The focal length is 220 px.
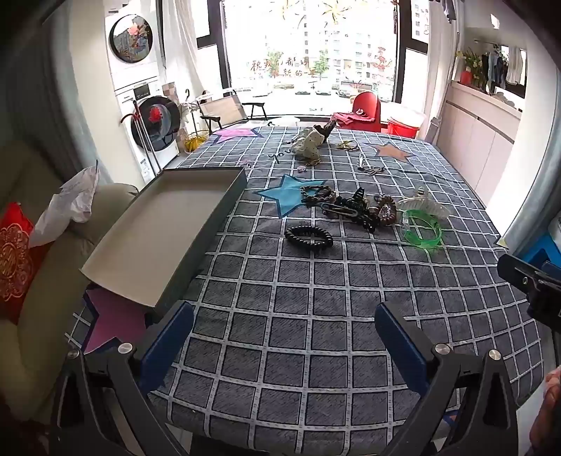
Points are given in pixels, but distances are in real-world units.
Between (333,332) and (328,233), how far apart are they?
13.7cm

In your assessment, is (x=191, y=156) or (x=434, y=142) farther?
(x=434, y=142)

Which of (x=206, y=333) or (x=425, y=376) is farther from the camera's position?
(x=206, y=333)

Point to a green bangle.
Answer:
(421, 233)

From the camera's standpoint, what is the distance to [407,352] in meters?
0.068

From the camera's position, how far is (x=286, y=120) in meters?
1.832

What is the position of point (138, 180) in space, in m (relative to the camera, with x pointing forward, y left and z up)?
(1.110, 0.912, 0.377)

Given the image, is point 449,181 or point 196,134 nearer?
point 449,181

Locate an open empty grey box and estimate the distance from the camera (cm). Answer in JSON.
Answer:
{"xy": [168, 225], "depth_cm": 33.5}

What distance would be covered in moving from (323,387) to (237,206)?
29.8 cm

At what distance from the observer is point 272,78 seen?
1.739m

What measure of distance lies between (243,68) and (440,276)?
2386mm

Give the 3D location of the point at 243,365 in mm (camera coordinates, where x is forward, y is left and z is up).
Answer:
(187, 39, -124)

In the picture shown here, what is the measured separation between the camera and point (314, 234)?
307 mm

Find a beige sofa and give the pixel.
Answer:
(46, 281)

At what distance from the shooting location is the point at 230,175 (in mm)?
387

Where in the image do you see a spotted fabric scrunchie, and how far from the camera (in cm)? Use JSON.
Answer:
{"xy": [310, 144], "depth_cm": 44.9}

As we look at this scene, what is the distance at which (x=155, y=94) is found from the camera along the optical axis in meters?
1.330

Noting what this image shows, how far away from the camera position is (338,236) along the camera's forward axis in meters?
0.298

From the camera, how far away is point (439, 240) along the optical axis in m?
0.283

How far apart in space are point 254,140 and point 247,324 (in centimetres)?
53.0

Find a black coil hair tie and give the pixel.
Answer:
(309,237)
